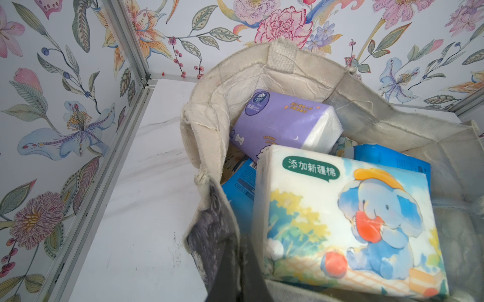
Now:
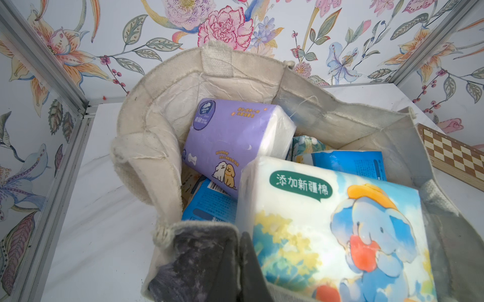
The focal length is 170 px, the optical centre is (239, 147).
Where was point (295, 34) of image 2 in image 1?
[353, 43]
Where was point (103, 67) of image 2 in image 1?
[169, 47]
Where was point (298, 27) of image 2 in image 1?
[357, 36]
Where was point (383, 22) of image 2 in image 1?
[458, 44]
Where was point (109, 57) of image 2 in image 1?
[176, 39]
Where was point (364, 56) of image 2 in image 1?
[425, 77]
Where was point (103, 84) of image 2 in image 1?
[165, 62]
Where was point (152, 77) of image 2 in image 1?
[227, 62]
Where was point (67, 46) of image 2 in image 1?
[147, 24]
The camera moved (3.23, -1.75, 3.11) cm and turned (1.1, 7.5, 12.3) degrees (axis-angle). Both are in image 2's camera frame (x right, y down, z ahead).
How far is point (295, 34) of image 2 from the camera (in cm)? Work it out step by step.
Same point in image 1: (353, 43)
Lens distortion: small, but non-square pixels can throw off triangulation
Estimated depth ≈ 51.9 cm
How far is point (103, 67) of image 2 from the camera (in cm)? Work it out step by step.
Same point in image 1: (169, 47)
Lens distortion: small, but non-square pixels can throw off triangulation
Estimated depth ≈ 46.3 cm
